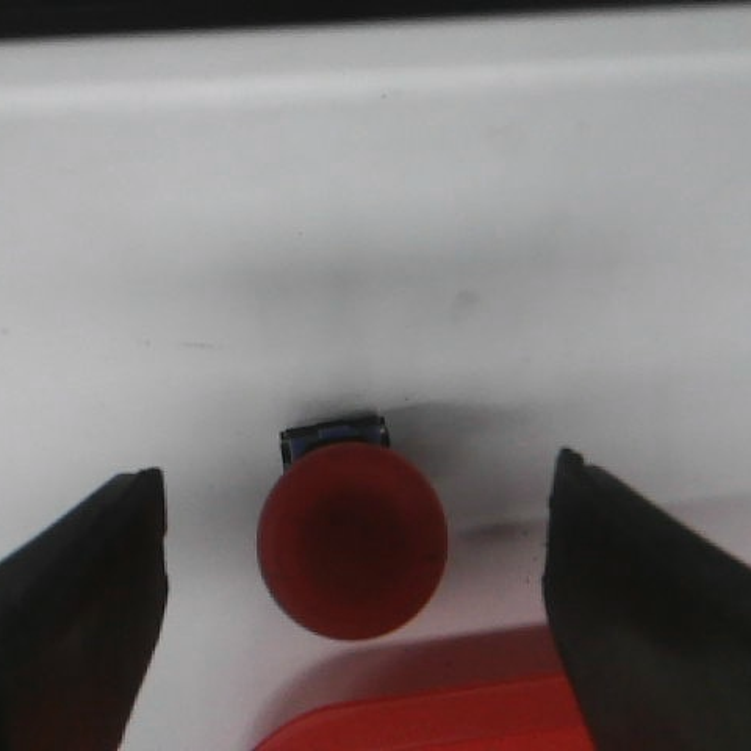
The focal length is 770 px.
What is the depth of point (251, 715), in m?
0.226
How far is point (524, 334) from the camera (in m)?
0.241
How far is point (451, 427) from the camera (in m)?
0.238
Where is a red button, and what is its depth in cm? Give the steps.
Position in the image: (352, 543)
Opposite edges: (352, 443), (352, 639)
Size in pixels = 639 − 443 = 196 px
Physical size ≈ 3.9 cm
Distance = focal length × physical size ÷ size in pixels = 770 × 3.9 ÷ 196 = 15.3 cm
